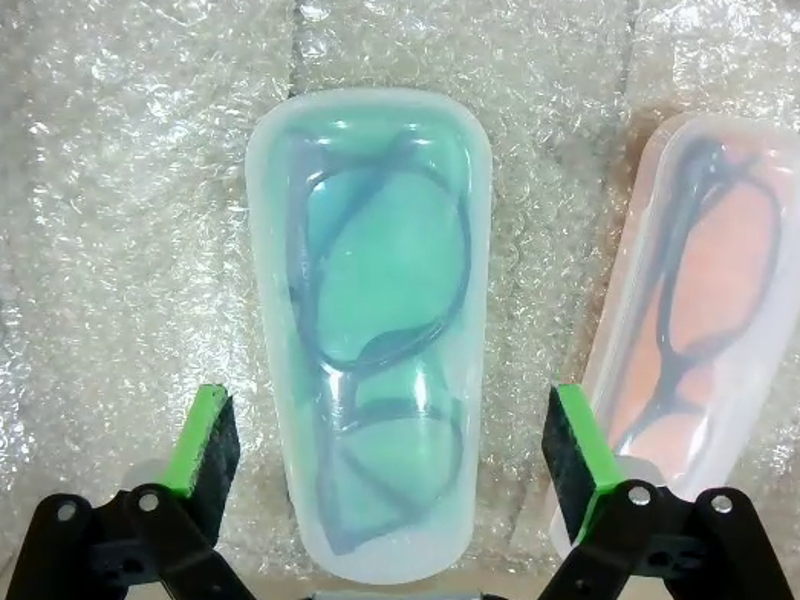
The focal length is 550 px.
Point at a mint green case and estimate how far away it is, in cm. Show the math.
Location: (375, 328)
Endpoints: (265, 335), (484, 335)
Apparent size = 484 - 265 = 219 px
Physical size ≈ 6.4 cm
Distance = focal length × physical size / apparent size = 550 × 6.4 / 219 = 16.1 cm
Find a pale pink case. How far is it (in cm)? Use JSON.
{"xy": [712, 279], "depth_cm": 14.0}
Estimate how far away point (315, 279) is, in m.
0.14
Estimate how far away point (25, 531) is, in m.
0.17
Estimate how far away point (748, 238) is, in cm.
13.8
